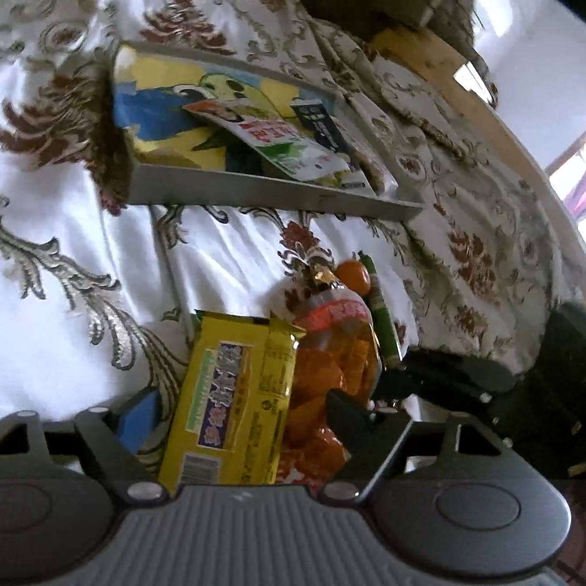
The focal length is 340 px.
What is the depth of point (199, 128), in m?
0.286
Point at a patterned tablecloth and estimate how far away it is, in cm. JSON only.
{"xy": [15, 316], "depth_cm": 10.8}
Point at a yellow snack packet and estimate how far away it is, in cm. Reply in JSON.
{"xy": [235, 397], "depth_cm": 15.1}
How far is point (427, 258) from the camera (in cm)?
36.6
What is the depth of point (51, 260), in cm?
13.0
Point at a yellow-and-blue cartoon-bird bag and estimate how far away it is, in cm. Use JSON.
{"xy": [172, 104], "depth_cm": 28.9}
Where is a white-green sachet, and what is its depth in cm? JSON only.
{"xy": [285, 144], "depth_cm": 27.4}
